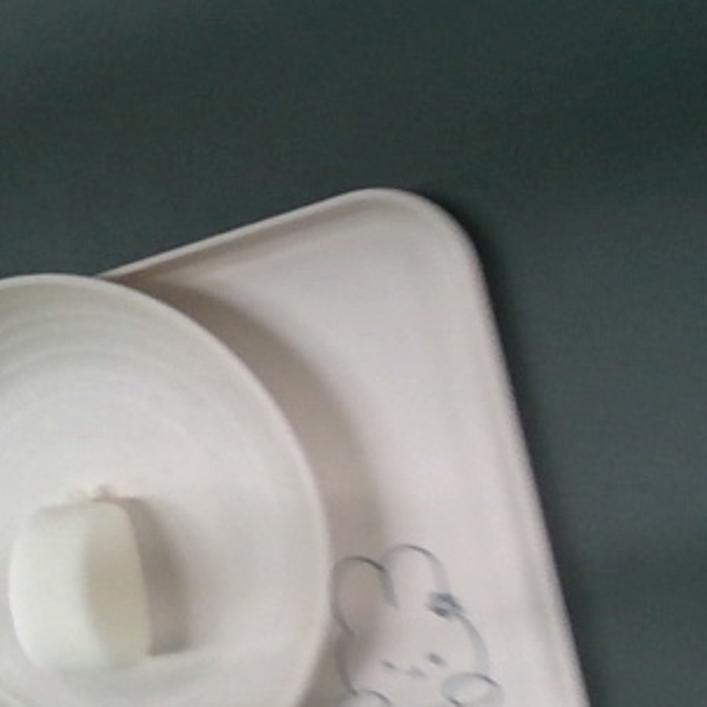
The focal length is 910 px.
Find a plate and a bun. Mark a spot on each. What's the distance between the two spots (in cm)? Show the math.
Plate: at (201, 435), depth: about 33.3 cm
Bun: at (85, 582), depth: about 32.9 cm
Difference across the image: about 6.8 cm
Depth difference = 33.3 - 32.9 = 0.4 cm
Total distance = sqrt(difference across the image^2 + depth difference^2) = sqrt(6.8^2 + 0.4^2) = 6.8 cm
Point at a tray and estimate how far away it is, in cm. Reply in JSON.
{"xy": [402, 353], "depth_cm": 31.1}
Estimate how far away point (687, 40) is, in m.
0.278
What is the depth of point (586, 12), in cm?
28.4
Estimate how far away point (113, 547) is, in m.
0.340
